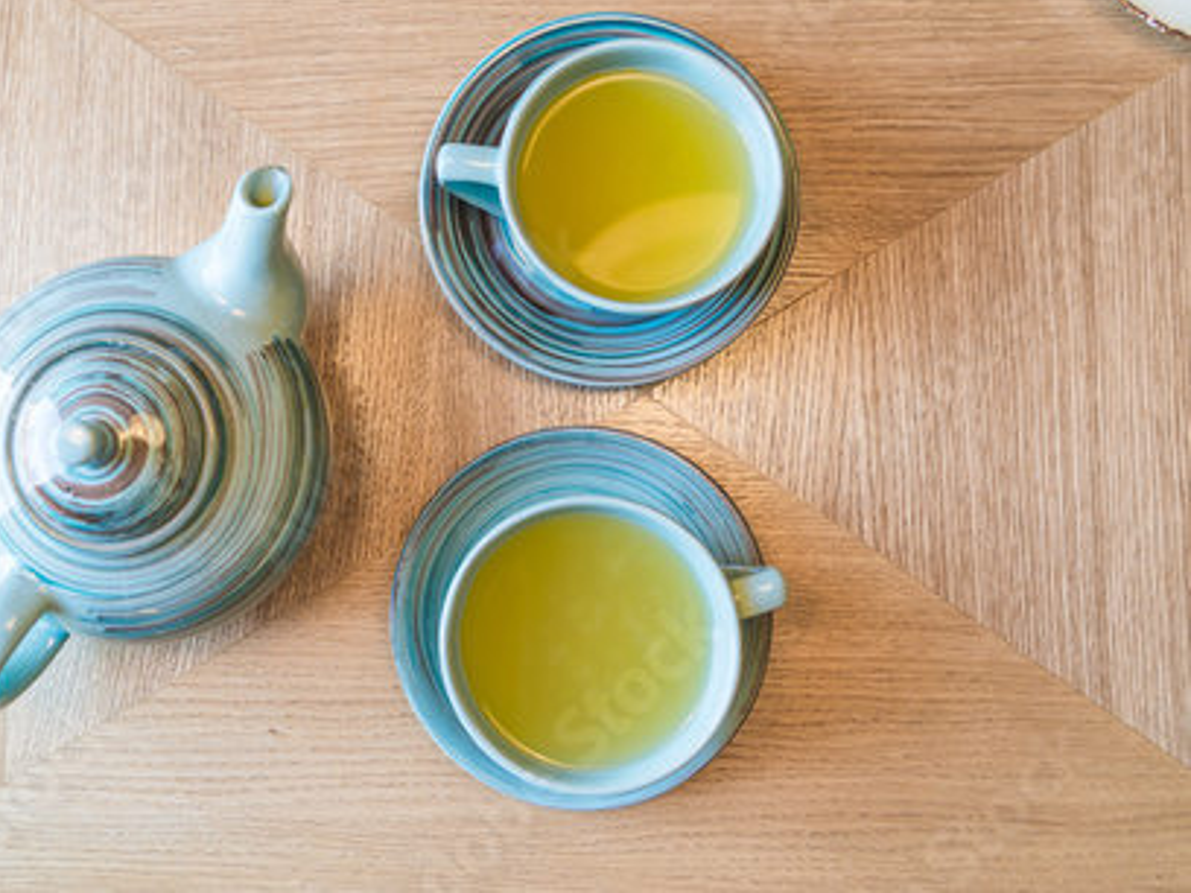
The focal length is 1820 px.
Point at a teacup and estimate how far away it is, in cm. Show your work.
Location: (596, 643)
Endpoints: (442, 681), (783, 599)
Apparent size = √((783 − 442)² + (681 − 599)²) = 351 px
True size ≈ 13.4 cm
Depth = focal length × true size / apparent size = 1820 × 13.4 / 351 = 69.5 cm
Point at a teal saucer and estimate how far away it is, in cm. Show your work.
Location: (526, 488)
Endpoints: (404, 687), (696, 468)
Apparent size = √((696 − 404)² + (687 − 468)²) = 365 px
True size ≈ 14.5 cm
Depth = focal length × true size / apparent size = 1820 × 14.5 / 365 = 72.3 cm
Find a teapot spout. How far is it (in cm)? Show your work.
Location: (249, 267)
Endpoints: (249, 348), (255, 170)
Apparent size = √((255 − 249)² + (348 − 170)²) = 178 px
True size ≈ 6.4 cm
Depth = focal length × true size / apparent size = 1820 × 6.4 / 178 = 65.4 cm
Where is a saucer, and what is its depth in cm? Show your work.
Location: (488, 237)
Endpoints: (471, 71), (672, 375)
Apparent size = √((672 − 471)² + (375 − 71)²) = 364 px
True size ≈ 14.3 cm
Depth = focal length × true size / apparent size = 1820 × 14.3 / 364 = 71.5 cm
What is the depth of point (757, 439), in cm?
74.2
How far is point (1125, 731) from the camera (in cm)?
74.0
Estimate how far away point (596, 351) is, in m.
0.71
